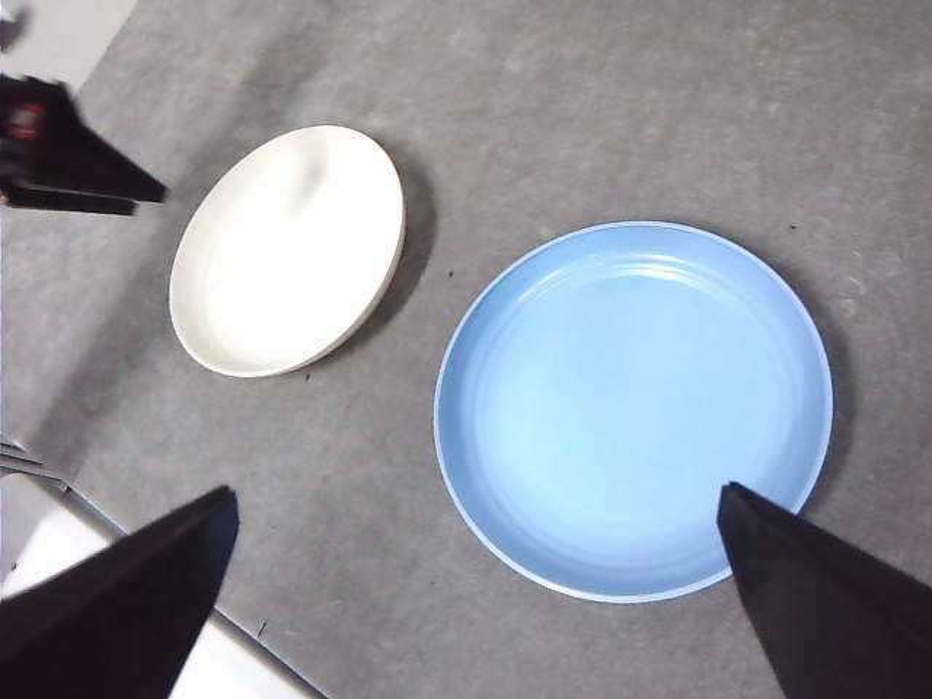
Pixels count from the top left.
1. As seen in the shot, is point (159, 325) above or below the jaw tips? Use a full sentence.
In the shot, point (159, 325) is above the jaw tips.
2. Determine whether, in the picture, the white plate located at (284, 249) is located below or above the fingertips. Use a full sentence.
The white plate located at (284, 249) appears above the fingertips in the picture.
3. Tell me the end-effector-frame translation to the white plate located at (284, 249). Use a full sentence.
Measured from the fingertips in the tool frame, the white plate located at (284, 249) lies 147 mm left, 40 mm down and 390 mm forward.
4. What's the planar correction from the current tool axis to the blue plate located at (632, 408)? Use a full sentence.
Aligning the claw with the blue plate located at (632, 408) in gripper coordinates takes 82 mm right and 84 mm down.
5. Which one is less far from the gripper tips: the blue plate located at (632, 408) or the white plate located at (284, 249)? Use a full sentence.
Among the blue plate located at (632, 408) and the white plate located at (284, 249), the end effector's fingertips are closer to the blue plate.
